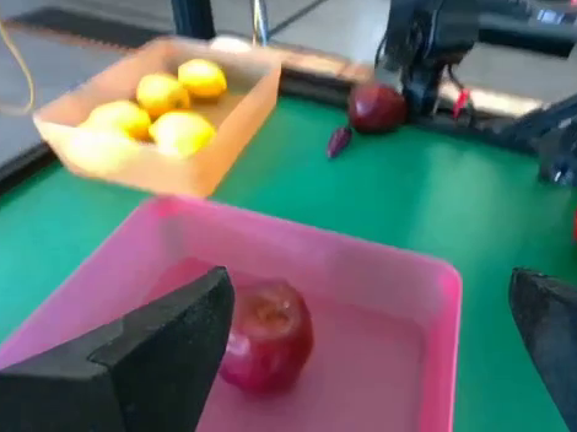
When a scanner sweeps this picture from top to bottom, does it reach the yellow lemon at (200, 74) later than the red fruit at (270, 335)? no
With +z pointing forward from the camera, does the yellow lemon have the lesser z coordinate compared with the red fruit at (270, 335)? no
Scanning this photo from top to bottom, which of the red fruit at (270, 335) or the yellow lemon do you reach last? the red fruit
